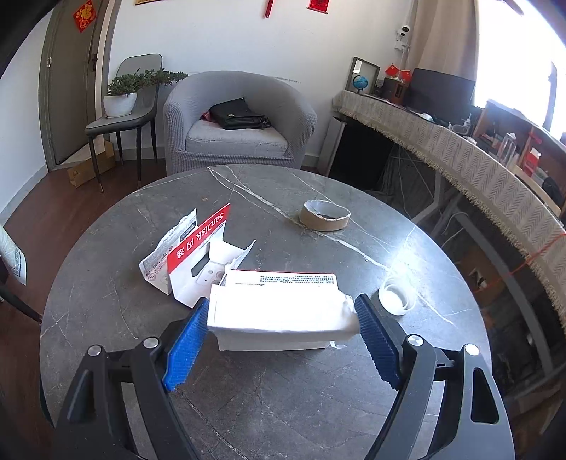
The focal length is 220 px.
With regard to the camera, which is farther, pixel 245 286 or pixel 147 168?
pixel 147 168

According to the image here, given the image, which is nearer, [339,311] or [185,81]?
[339,311]

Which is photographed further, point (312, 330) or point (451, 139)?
point (451, 139)

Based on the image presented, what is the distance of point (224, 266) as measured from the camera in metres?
0.18

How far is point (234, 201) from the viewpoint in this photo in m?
0.25

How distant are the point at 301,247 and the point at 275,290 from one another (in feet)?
0.36

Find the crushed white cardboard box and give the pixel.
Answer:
[283,311]

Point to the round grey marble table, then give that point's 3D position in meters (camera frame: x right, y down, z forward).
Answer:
[283, 407], at (0.001, 0.104, 0.105)

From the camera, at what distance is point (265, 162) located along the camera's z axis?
38.44 inches

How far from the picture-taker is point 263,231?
0.22 metres

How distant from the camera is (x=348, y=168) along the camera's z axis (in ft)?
4.84

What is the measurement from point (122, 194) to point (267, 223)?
48.82 inches

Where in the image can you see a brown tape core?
[323, 218]

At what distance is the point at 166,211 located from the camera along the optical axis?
8.38 inches

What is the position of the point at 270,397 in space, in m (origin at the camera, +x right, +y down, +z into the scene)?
(-0.008, 0.098, 0.109)

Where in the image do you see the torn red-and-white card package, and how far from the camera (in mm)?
(191, 258), 153 mm

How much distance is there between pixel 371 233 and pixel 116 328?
287 mm

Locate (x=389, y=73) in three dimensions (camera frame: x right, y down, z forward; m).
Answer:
(0.834, -1.284, 1.173)

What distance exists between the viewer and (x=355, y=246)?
0.23 m

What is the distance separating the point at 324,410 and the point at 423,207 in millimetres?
1435

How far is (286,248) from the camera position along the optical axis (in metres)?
0.21
